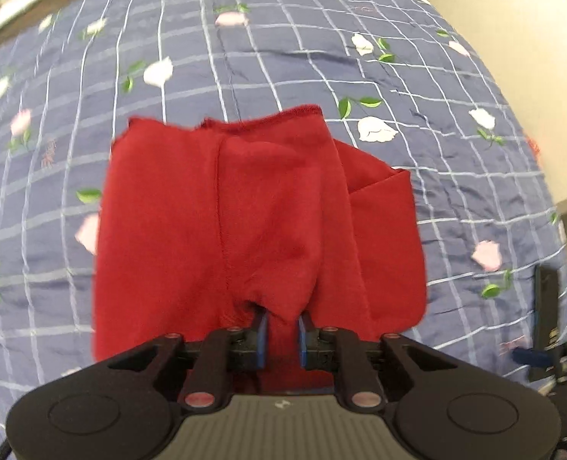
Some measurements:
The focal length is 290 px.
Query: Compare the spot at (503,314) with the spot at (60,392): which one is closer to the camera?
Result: spot at (60,392)
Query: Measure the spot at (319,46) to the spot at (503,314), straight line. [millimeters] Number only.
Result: 434
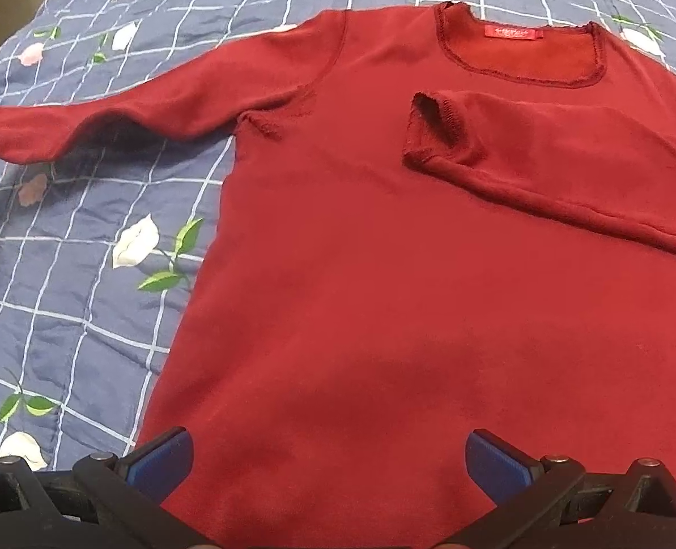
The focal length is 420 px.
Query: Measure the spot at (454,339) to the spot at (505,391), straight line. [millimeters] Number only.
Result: 39
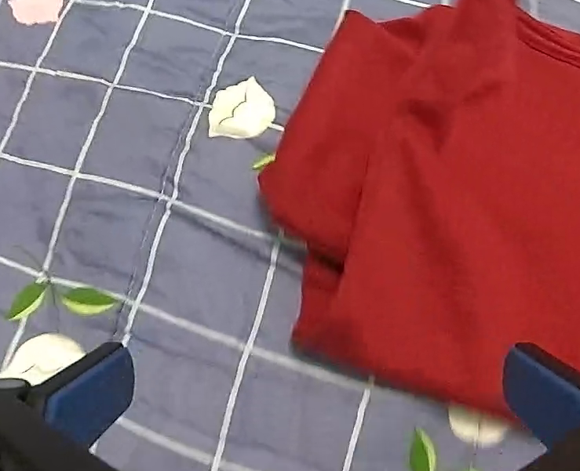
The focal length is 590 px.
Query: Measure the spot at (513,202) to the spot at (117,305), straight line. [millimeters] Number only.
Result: 240
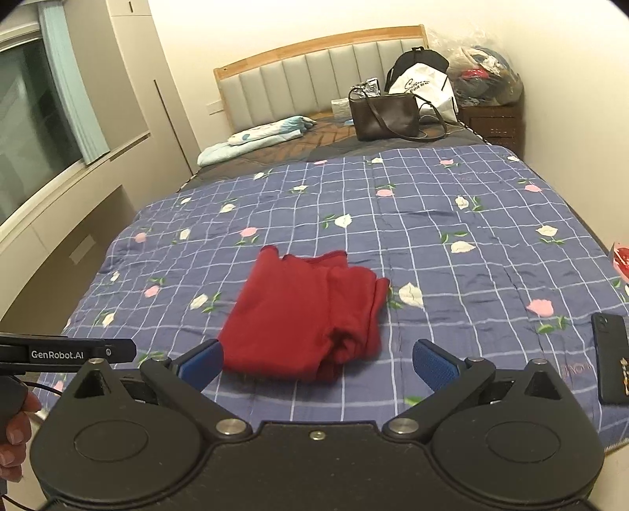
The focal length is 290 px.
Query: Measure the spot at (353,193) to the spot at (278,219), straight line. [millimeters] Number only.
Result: 213
